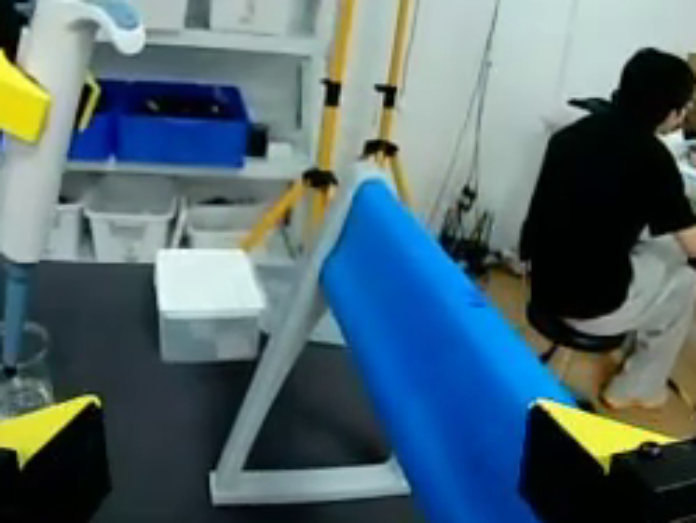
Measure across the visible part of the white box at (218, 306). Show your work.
Physical span ≈ 10.4 cm
Edges: (157, 306), (264, 306)
Span in the image = 264 - 157 = 107 px
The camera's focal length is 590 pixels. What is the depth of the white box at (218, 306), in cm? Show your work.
Depth = focal length × physical span / span in the image = 590 × 10.4 / 107 = 57.3 cm
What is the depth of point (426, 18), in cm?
239.9
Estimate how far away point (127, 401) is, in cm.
50.1
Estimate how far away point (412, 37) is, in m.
2.408
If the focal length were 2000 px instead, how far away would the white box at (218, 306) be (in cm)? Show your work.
Depth = focal length × physical span / span in the image = 2000 × 10.4 / 107 = 194.4 cm
